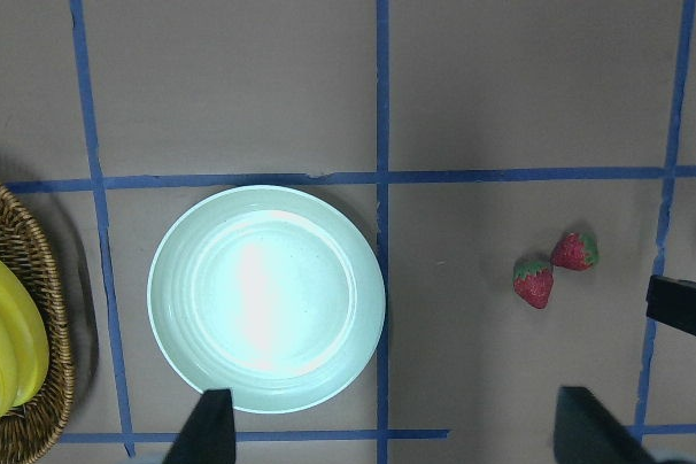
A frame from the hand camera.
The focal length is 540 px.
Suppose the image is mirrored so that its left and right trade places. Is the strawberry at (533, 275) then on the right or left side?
left
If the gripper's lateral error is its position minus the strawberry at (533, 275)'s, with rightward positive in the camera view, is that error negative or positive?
negative
